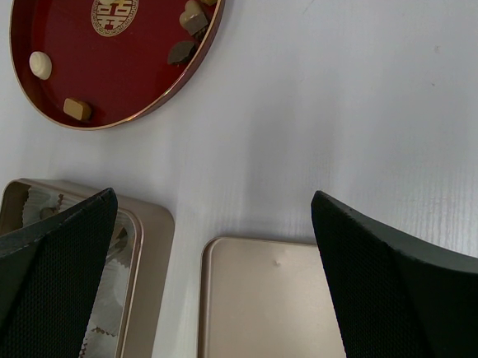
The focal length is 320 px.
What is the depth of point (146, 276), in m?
0.289
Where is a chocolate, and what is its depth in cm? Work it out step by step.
Location: (181, 53)
Endpoints: (182, 41), (182, 63)
Apparent size = 63 - 41 = 22 px
True size ~ 2.3 cm
Distance from the camera = focal length * true size / apparent size = 320 * 2.3 / 22 = 33.5 cm
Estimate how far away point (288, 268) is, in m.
0.276
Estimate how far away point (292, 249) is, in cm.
27.6
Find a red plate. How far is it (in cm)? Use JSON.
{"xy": [114, 69], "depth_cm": 36.9}
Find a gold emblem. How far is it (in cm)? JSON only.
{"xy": [110, 20], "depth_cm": 37.9}
